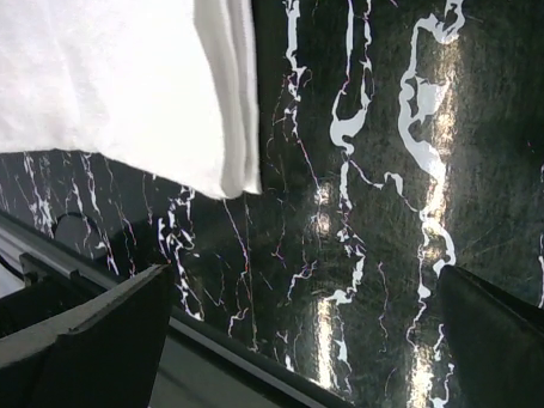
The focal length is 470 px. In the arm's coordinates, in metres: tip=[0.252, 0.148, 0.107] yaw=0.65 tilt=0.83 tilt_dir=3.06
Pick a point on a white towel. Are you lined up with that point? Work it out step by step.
White towel: pixel (111, 68)
Going straight down, the gripper lands at: (435, 198)
Gap right in the image ≈ -0.233 m
Gap up in the image ≈ 0.055 m
Image right, in the arm's axes = (cos(yaw), sin(yaw)) = (cos(0.65), sin(0.65)) = (0.796, 0.605)
Image up, in the arm's axes = (-sin(yaw), cos(yaw)) = (-0.605, 0.796)
Move = gap right × image right + gap up × image up = -0.233 × (0.796, 0.605) + 0.055 × (-0.605, 0.796) = (-0.219, -0.097) m
Goal = tip + move = (0.252, 0.148) + (-0.219, -0.097) = (0.033, 0.051) m
Length of the move = √((-0.219)² + (-0.097)²) = 0.240 m
Lined up (within 0.02 m)? 0.240 ≥ 0.02, so no
